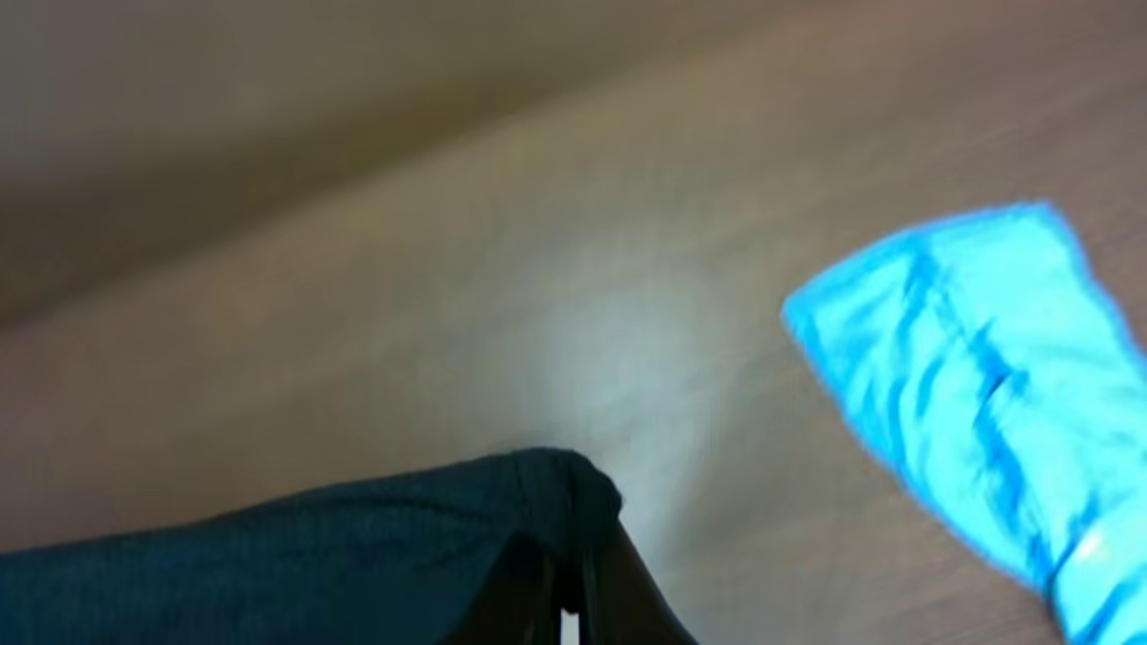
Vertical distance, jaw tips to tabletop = 33.4 cm
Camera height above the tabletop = 43.3 cm
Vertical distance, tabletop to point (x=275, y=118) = 10.5 cm
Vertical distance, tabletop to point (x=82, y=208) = 10.2 cm
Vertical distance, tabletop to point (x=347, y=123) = 7.3 cm
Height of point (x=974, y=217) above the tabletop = 0.0 cm
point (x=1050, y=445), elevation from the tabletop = 3.0 cm
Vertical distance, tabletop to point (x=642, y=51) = 1.5 cm
